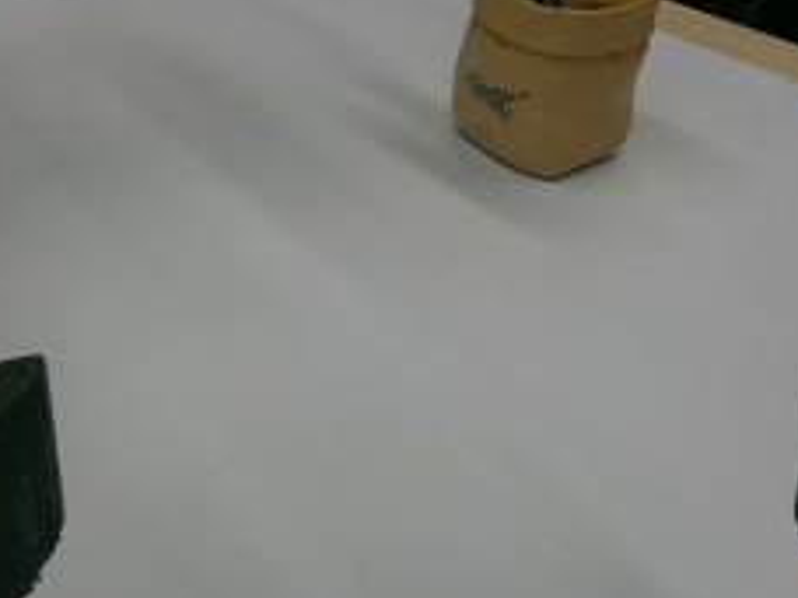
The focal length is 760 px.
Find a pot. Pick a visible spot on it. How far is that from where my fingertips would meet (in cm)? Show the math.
Where the fingertips would meet: pixel (418, 393), depth ≈ 11.2 cm
Pot: pixel (551, 64), depth ≈ 30.8 cm
Forward = object depth − fingertip depth = 30.8 − 11.2 = 19.6 cm
Right of the fingertips ≈ 7.0 cm
Down from the fingertips ≈ -11.9 cm
Straight-line distance = √(forward² + right² + down²) = √(19.6² + 7.0² + (-11.9)²) = 24.0 cm
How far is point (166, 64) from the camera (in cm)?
43.5
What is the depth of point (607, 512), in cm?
21.5
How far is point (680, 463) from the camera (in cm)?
22.7
